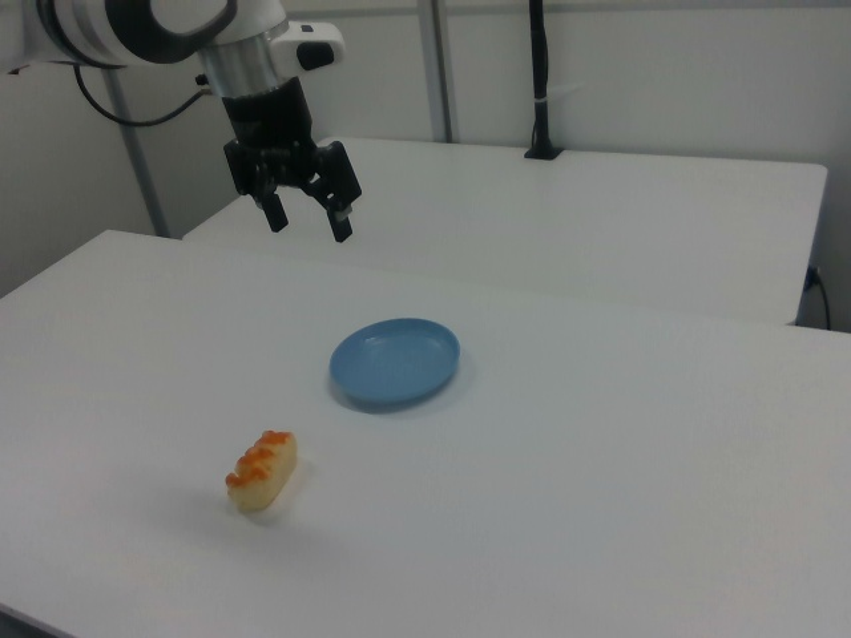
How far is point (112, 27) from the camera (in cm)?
61.2
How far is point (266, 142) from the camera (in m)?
0.76
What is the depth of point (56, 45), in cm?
67.5
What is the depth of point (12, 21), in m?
0.65
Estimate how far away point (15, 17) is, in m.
0.65
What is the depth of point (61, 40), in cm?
66.5
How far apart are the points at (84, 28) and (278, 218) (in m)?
0.29
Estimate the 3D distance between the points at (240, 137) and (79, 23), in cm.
17.6
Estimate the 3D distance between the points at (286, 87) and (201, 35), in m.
0.12
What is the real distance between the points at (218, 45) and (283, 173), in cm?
13.8
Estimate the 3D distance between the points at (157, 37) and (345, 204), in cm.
23.2
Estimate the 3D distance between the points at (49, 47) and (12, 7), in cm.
4.0
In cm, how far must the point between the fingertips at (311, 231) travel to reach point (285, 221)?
4.3
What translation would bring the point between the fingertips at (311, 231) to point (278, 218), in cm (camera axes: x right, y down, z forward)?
-3.8, -1.6, 1.6
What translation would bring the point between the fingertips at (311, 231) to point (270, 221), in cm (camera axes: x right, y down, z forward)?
-4.6, -1.2, 0.9
